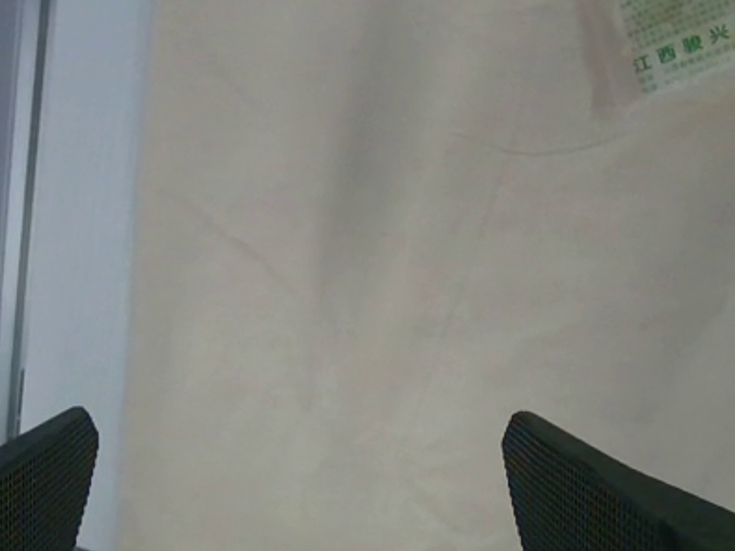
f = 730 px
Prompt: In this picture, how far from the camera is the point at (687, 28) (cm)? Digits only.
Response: 24.4

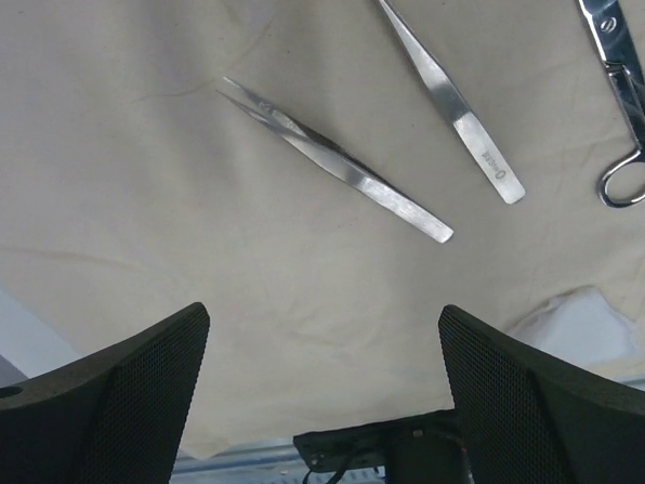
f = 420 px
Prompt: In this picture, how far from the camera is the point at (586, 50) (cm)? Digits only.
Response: 15.6

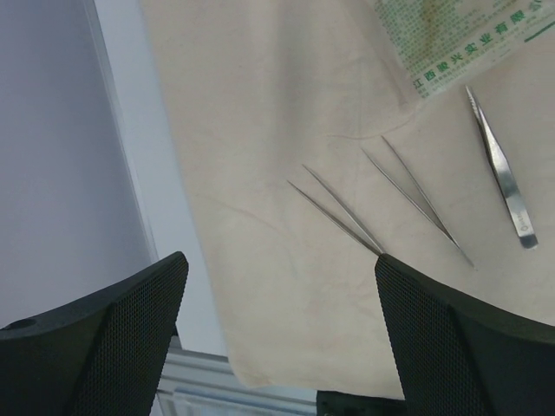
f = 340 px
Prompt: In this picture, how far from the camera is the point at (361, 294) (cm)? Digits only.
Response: 29.9

